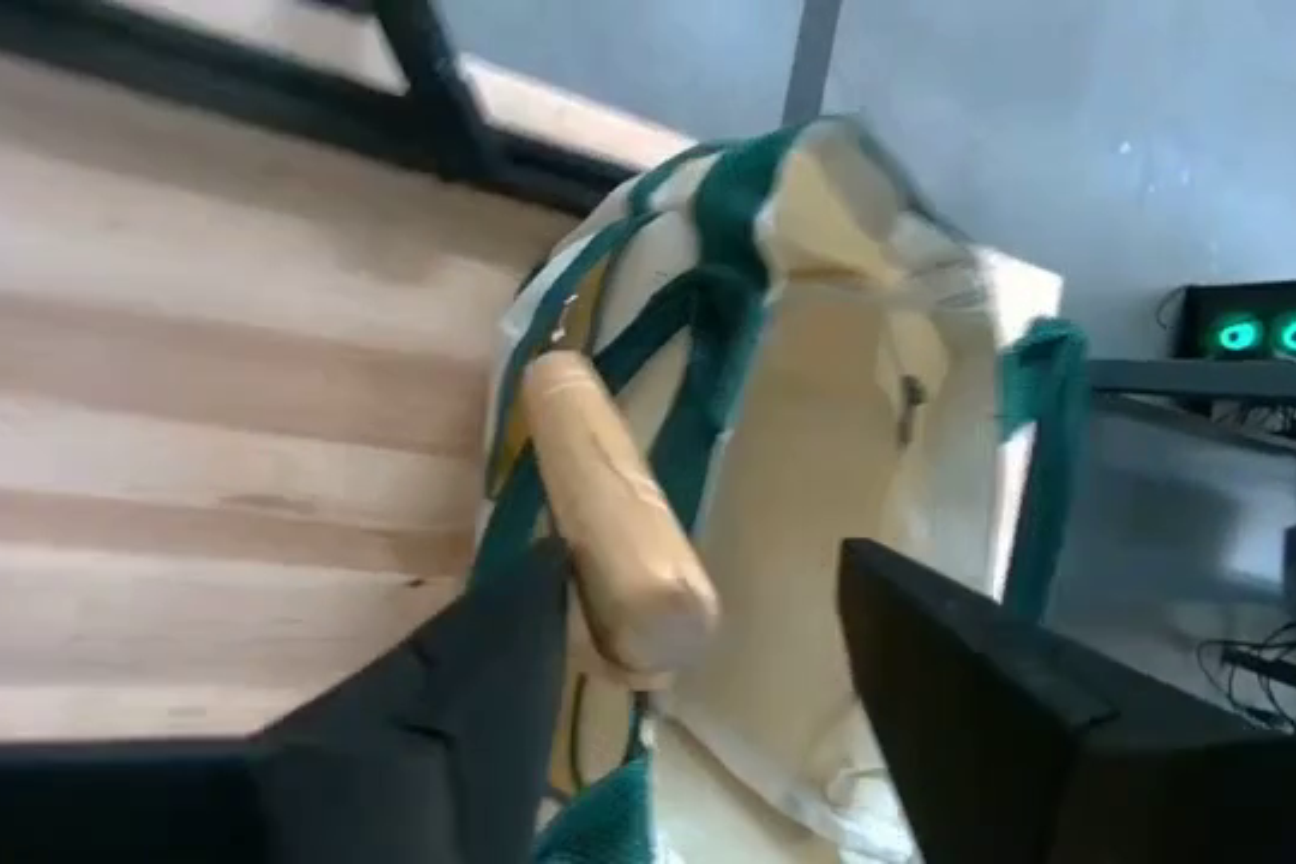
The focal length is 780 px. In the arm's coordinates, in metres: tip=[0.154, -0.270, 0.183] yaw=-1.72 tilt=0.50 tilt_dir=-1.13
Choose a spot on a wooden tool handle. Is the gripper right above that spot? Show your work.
Wooden tool handle: at (610, 510)
Where the gripper would land: (456, 439)
Gap right in the picture ≈ -0.013 m (measured in the arm's xy plane; from this camera angle, the point appears right of the landing spot)
Gap up in the picture ≈ 0.008 m (measured in the arm's xy plane; from this camera angle, the point appears below the landing spot)
Picture right, in the arm's axes = (cos(yaw), sin(yaw)) = (cos(-1.72), sin(-1.72)) = (-0.149, -0.989)
Picture up, in the arm's axes = (-sin(yaw), cos(yaw)) = (0.989, -0.149)
Move = gap right × picture right + gap up × picture up = -0.013 × (-0.149, -0.989) + 0.008 × (0.989, -0.149) = (0.010, 0.012) m
New position = tip + move = (0.154, -0.270) + (0.010, 0.012) = (0.164, -0.258) m
Length of the move = √(0.010² + 0.012²) = 0.016 m
Lined up (within 0.02 m)? 0.016 < 0.02, so yes
